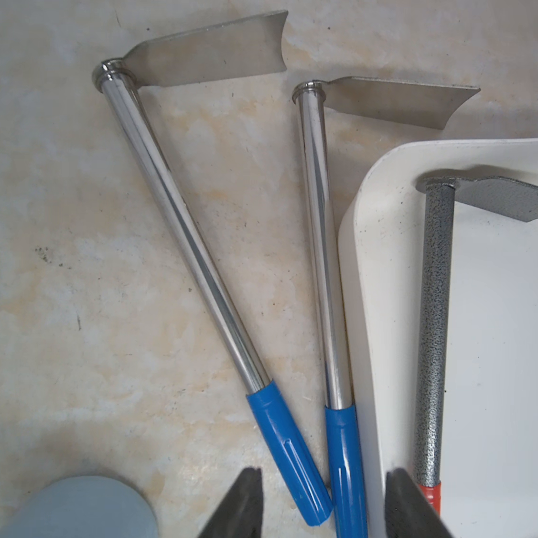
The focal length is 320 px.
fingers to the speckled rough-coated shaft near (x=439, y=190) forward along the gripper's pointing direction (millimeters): 189
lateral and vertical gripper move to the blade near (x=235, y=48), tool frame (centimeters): 5.5 left / 12.8 up
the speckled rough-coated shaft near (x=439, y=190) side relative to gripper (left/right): right
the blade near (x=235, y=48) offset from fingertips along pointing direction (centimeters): 22.0
